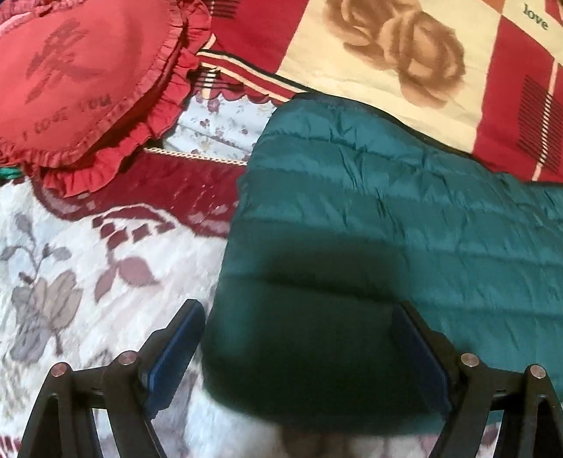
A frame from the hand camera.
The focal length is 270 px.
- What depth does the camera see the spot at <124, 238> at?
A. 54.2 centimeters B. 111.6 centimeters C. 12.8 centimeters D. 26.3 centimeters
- D
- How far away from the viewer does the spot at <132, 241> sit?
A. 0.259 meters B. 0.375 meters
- A
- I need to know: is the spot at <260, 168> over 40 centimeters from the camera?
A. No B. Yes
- A
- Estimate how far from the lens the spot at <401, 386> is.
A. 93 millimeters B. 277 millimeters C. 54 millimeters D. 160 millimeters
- A
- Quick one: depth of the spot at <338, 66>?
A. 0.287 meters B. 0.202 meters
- A
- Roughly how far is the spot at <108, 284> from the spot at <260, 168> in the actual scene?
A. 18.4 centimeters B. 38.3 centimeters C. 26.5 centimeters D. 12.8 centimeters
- A
